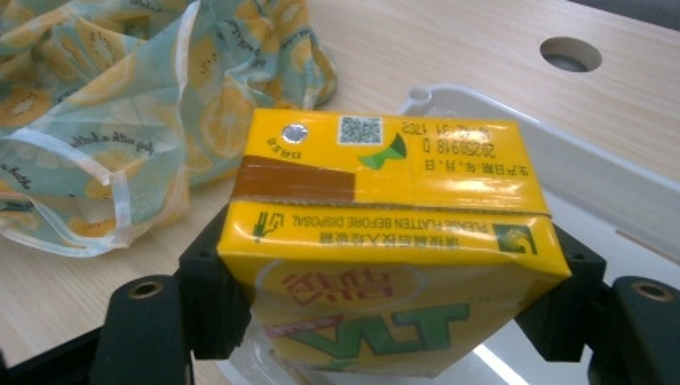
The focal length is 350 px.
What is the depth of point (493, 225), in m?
0.07
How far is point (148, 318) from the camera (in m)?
0.06
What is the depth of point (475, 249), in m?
0.07
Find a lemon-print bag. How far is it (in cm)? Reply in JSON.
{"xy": [138, 77], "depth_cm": 18.9}
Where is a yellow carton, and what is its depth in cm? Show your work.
Position in the image: (390, 252)
Edge pixels: (224, 237), (560, 253)
Span in pixels = sqrt((560 - 224)**2 + (253 - 237)**2) = 336 px
Real span ~ 6.5 cm
Depth = focal length * real span / span in pixels = 350 * 6.5 / 336 = 6.8 cm
